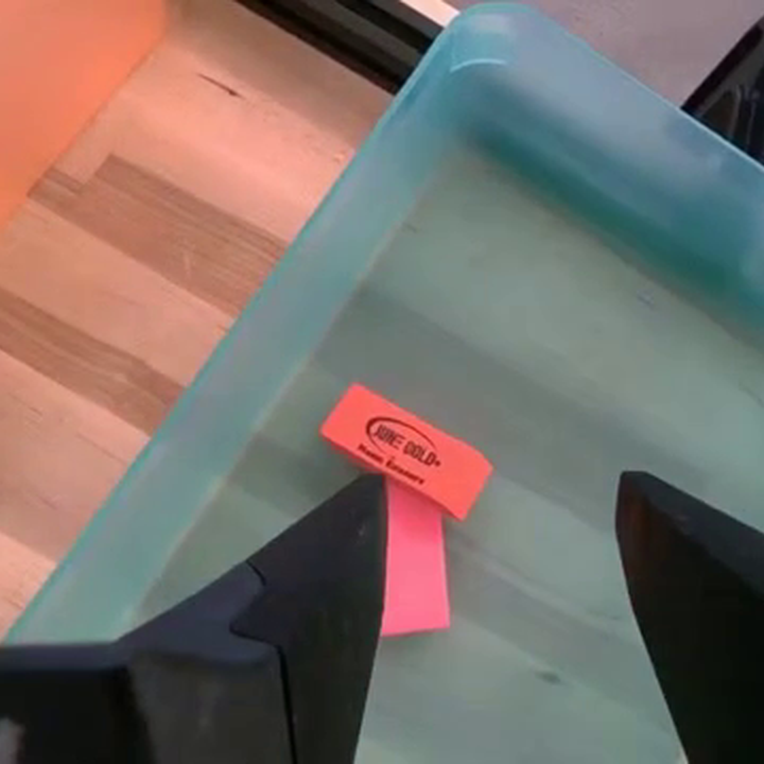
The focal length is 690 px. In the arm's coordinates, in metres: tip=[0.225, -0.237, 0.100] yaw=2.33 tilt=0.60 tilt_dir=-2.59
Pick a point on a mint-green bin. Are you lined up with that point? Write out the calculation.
Mint-green bin: pixel (667, 404)
Where the gripper would land if it went straight down: (433, 519)
Gap right in the image ≈ 0.082 m
Gap up in the image ≈ 0.040 m
Image right, in the arm's axes = (cos(yaw), sin(yaw)) = (cos(2.33), sin(2.33)) = (-0.688, 0.725)
Image up, in the arm's axes = (-sin(yaw), cos(yaw)) = (-0.725, -0.688)
Move = gap right * image right + gap up * image up = 0.082 * (-0.688, 0.725) + 0.040 * (-0.725, -0.688) = (-0.085, 0.032) m
Goal = tip + move = (0.225, -0.237) + (-0.085, 0.032) = (0.140, -0.205) m
Distance to move = sqrt((-0.085)^2 + 0.032^2) = 0.091 m
Lined up (within 0.02 m)? 0.091 >= 0.02, so no
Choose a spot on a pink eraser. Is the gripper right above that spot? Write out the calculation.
Pink eraser: pixel (417, 578)
Where the gripper would land if it went straight down: (433, 519)
Gap right in the image ≈ -0.005 m
Gap up in the image ≈ -0.017 m
Image right, in the arm's axes = (cos(yaw), sin(yaw)) = (cos(2.33), sin(2.33)) = (-0.688, 0.725)
Image up, in the arm's axes = (-sin(yaw), cos(yaw)) = (-0.725, -0.688)
Move = gap right * image right + gap up * image up = -0.005 * (-0.688, 0.725) + (-0.017) * (-0.725, -0.688) = (0.016, 0.008) m
Goal = tip + move = (0.225, -0.237) + (0.016, 0.008) = (0.241, -0.229) m
Distance to move = sqrt(0.016^2 + 0.008^2) = 0.018 m
Lined up (within 0.02 m)? 0.018 < 0.02, so yes
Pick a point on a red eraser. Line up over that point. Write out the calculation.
Red eraser: pixel (406, 450)
Where the gripper would land if it went straight down: (433, 519)
Gap right in the image ≈ -0.009 m
Gap up in the image ≈ 0.020 m
Image right, in the arm's axes = (cos(yaw), sin(yaw)) = (cos(2.33), sin(2.33)) = (-0.688, 0.725)
Image up, in the arm's axes = (-sin(yaw), cos(yaw)) = (-0.725, -0.688)
Move = gap right * image right + gap up * image up = -0.009 * (-0.688, 0.725) + 0.020 * (-0.725, -0.688) = (-0.008, -0.020) m
Goal = tip + move = (0.225, -0.237) + (-0.008, -0.020) = (0.217, -0.257) m
Distance to move = sqrt((-0.008)^2 + (-0.020)^2) = 0.022 m
Already lined up (within 0.02 m)? 0.022 >= 0.02, so no
